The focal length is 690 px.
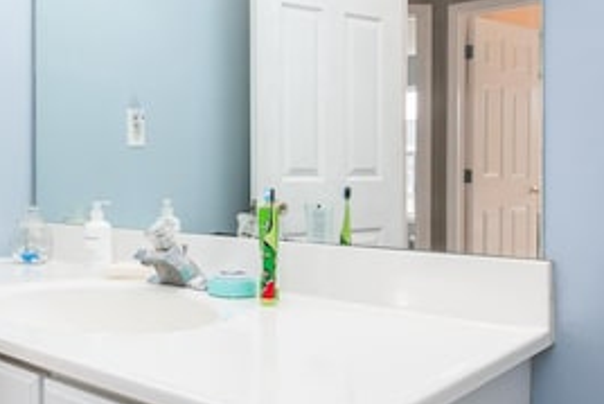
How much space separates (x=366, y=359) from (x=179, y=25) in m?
0.98

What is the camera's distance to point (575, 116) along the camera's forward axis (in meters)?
1.08

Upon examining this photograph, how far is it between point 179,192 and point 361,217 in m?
0.47

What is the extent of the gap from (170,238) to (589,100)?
75 centimetres

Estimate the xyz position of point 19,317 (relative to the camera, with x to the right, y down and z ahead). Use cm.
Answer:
(-55, 22, 126)

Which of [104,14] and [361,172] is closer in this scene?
[361,172]

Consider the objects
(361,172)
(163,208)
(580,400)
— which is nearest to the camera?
(580,400)

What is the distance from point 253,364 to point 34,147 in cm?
116

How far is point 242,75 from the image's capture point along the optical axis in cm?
145

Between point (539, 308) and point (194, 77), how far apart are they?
2.77ft

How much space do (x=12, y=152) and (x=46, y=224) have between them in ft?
0.68

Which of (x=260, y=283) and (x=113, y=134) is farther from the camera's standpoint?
(x=113, y=134)

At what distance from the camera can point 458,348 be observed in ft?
3.16

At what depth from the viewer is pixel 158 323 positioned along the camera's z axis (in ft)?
4.22

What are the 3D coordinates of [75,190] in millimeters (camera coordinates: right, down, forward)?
(-586, -29, 1703)

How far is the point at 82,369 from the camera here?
78 cm

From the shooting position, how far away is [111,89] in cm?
168

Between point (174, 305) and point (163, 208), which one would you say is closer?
point (174, 305)

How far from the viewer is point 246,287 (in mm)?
1267

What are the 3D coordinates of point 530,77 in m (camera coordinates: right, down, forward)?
(0.33, -0.19, 1.12)

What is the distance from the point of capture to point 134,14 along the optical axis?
1642 mm

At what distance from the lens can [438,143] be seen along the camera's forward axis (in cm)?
122

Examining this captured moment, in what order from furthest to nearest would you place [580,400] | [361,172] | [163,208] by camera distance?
1. [163,208]
2. [361,172]
3. [580,400]
